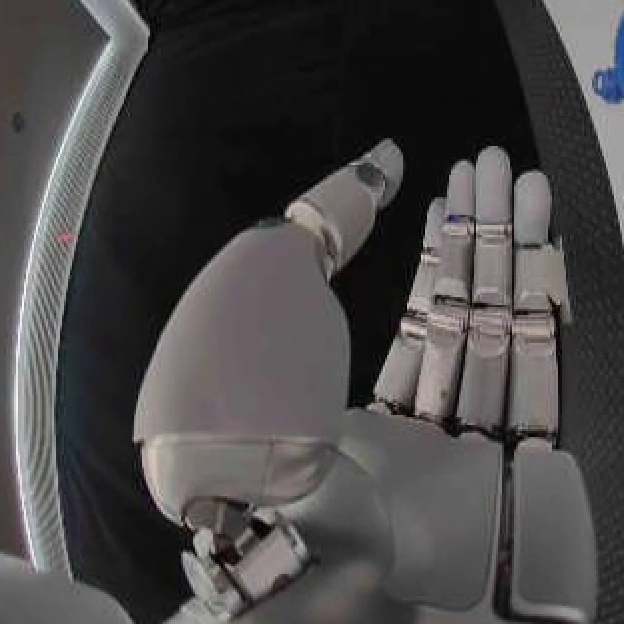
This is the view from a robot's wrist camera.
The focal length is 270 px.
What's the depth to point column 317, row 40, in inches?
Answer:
29.2 in
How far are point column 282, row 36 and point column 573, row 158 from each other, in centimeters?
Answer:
105.9 cm
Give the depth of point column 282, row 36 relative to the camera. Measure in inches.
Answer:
32.2 in
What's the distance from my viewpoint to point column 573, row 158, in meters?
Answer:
0.154 m
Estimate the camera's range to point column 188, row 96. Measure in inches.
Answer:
38.0 in
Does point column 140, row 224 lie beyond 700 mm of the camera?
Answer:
yes
